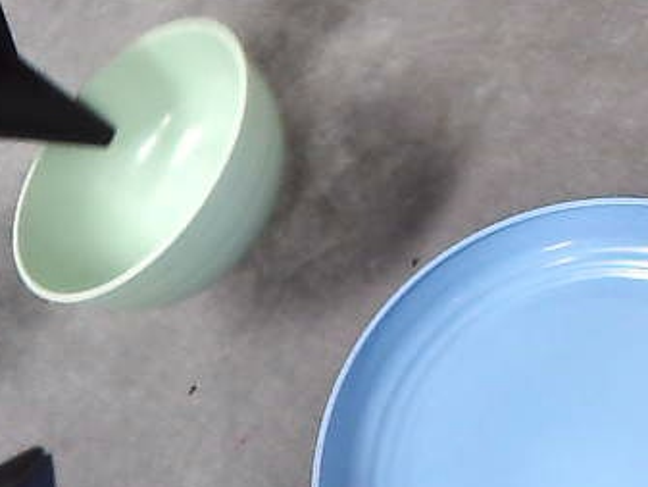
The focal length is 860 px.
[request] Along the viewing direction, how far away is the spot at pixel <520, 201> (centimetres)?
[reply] 37.8 centimetres
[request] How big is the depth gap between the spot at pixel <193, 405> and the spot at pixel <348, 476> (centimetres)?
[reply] 7.3 centimetres
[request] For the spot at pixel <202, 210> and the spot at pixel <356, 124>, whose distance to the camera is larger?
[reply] the spot at pixel <356, 124>
